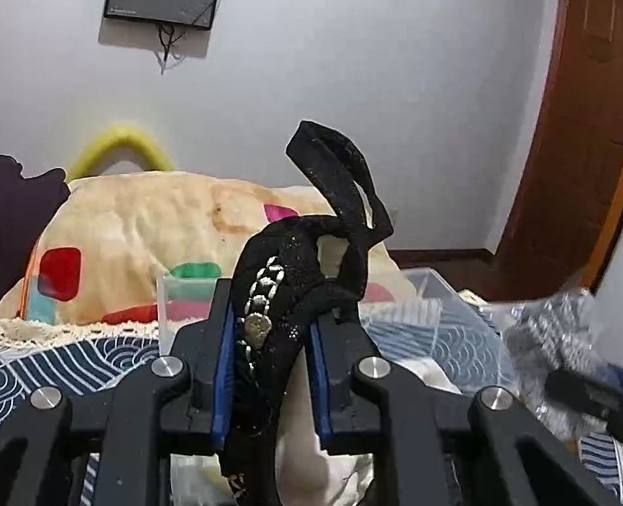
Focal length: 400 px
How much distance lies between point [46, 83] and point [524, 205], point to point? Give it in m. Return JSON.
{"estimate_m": 2.496}
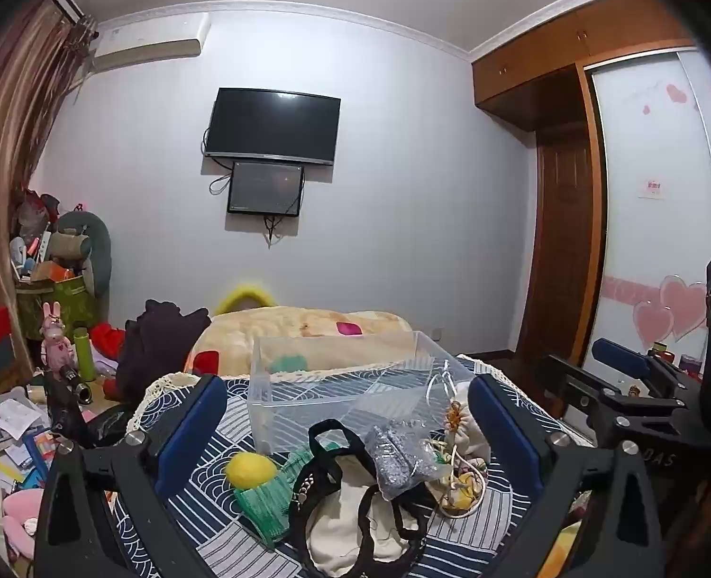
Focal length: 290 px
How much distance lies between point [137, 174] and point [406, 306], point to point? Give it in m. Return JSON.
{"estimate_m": 1.896}
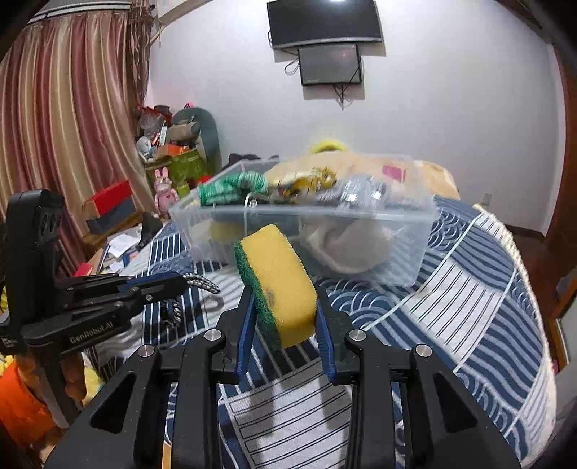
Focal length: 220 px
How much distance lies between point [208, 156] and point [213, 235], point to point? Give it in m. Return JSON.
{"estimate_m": 1.601}
